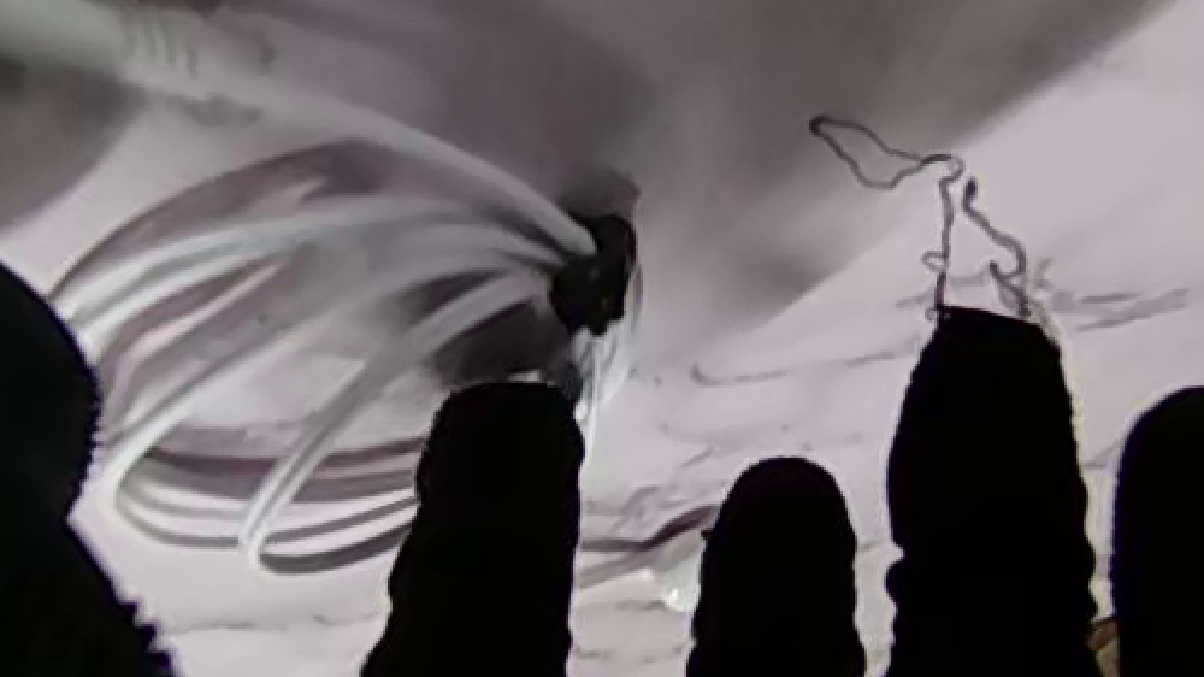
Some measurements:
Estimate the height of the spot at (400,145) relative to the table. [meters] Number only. 0.000
